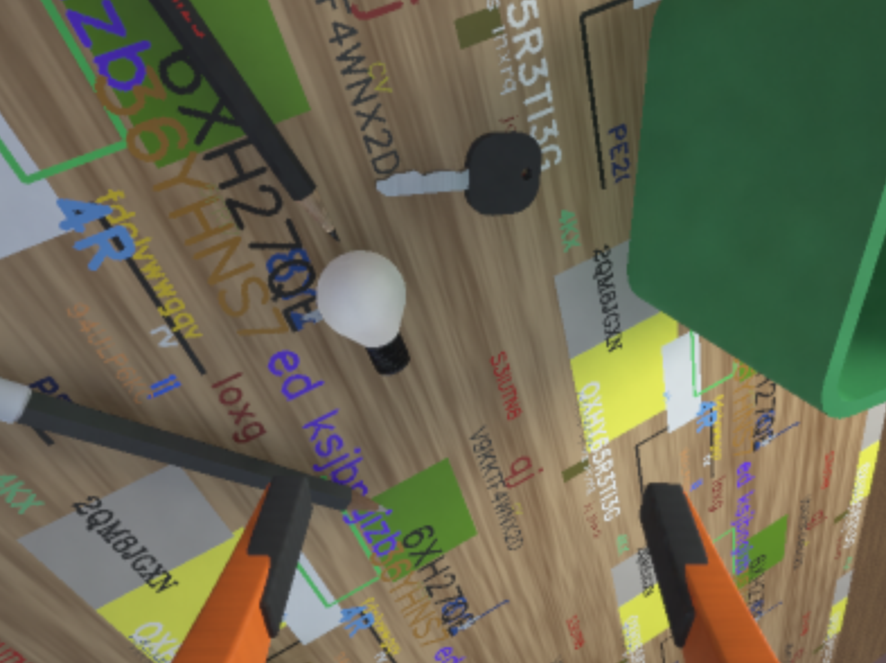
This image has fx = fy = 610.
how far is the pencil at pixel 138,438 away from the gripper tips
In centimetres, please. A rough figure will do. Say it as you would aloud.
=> Ten centimetres.
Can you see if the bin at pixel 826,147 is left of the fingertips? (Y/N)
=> N.
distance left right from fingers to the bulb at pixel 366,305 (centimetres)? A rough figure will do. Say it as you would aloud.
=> Left: three centimetres.
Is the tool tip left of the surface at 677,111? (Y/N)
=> Y.
